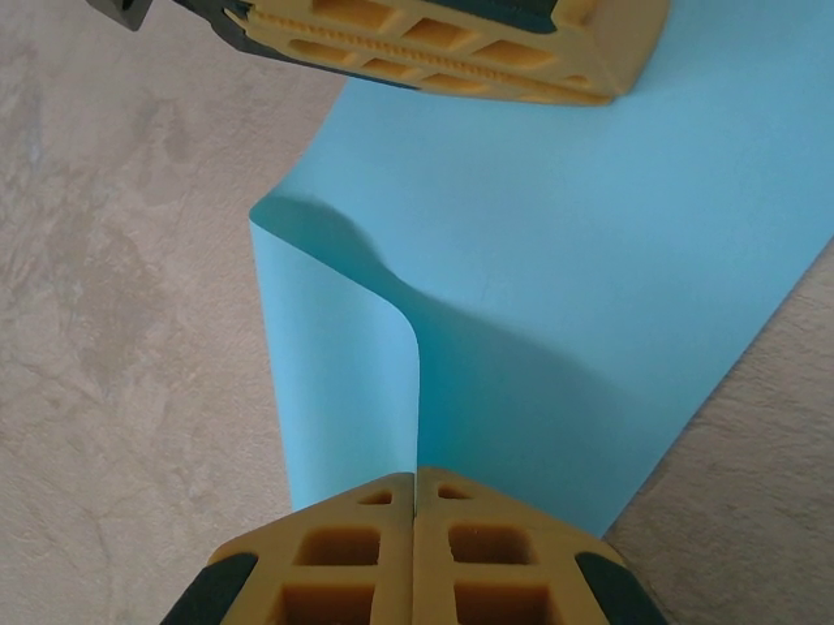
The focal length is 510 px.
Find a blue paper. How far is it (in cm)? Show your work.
Pixel: (583, 263)
Edges: (258, 266), (807, 266)
Size in pixels = 807 − 258 = 549 px
Actual size ≈ 10.4 cm
Distance from the camera = focal length × actual size ÷ size in pixels = 510 × 10.4 ÷ 549 = 9.7 cm
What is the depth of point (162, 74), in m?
0.157
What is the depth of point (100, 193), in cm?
16.6
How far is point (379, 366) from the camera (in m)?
0.104
